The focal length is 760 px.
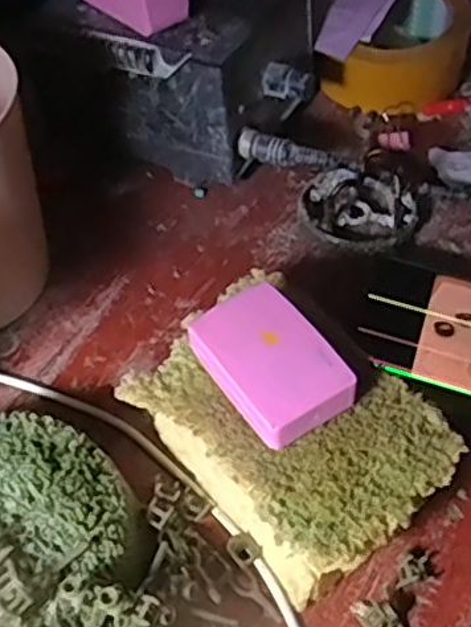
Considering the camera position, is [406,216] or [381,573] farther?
[406,216]

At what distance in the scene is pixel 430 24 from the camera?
0.531 m

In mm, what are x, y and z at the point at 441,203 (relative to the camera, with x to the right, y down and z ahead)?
(124, -67, 453)

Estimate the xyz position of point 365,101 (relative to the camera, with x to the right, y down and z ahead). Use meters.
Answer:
(0.089, -0.144, 0.511)

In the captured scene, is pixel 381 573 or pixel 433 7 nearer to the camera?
pixel 381 573

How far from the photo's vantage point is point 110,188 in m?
0.464

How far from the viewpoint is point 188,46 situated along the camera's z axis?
1.347 ft

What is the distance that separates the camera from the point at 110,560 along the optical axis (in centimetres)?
28.5

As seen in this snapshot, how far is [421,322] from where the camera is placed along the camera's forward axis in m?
0.374

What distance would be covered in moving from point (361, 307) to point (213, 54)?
0.156m

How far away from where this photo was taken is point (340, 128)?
0.511 meters

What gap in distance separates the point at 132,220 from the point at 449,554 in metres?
0.256

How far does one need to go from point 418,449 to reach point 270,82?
24.3cm

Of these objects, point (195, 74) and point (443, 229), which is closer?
point (195, 74)

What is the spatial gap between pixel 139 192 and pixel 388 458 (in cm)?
24.1

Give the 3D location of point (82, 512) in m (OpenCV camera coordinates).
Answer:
(-0.059, 0.076, 0.293)

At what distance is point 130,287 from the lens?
0.420 m

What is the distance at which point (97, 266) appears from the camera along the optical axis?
430mm

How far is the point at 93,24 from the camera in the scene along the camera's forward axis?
43.9 cm

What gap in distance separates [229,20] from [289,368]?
0.725ft

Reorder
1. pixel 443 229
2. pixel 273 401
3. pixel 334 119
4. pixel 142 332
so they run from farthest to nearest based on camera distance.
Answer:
pixel 334 119, pixel 443 229, pixel 142 332, pixel 273 401

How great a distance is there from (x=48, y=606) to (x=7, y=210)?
17.9 centimetres

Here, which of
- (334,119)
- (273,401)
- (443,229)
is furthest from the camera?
(334,119)
